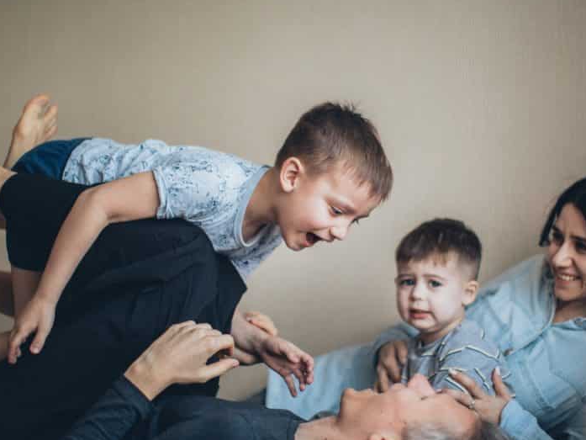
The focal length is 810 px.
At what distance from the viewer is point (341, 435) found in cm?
112

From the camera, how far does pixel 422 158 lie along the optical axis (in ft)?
7.03

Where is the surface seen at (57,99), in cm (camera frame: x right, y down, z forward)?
(-71, -36, 250)

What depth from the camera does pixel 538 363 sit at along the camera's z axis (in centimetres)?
154

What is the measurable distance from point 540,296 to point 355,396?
64 cm

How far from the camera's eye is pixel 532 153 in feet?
6.53

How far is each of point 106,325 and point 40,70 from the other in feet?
4.99

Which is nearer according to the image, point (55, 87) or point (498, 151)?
point (498, 151)

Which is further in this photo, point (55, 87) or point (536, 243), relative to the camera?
point (55, 87)

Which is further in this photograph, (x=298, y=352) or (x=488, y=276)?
(x=488, y=276)

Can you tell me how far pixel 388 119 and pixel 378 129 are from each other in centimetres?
4

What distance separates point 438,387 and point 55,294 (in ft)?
2.26

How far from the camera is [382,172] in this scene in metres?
1.50

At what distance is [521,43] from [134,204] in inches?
44.3

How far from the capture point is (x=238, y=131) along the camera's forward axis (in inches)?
92.6

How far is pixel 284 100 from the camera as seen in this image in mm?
2316

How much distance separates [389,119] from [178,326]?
1.14 metres

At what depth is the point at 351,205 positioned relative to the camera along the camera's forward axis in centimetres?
146

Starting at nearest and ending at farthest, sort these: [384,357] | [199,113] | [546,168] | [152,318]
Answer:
[152,318] < [384,357] < [546,168] < [199,113]

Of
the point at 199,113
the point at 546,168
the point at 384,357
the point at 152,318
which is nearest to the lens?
the point at 152,318

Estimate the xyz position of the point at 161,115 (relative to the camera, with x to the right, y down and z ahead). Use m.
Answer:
(-0.39, -0.31, 2.42)

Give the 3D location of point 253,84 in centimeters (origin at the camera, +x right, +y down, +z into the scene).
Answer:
(-11, -39, 235)

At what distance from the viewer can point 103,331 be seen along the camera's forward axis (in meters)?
1.24
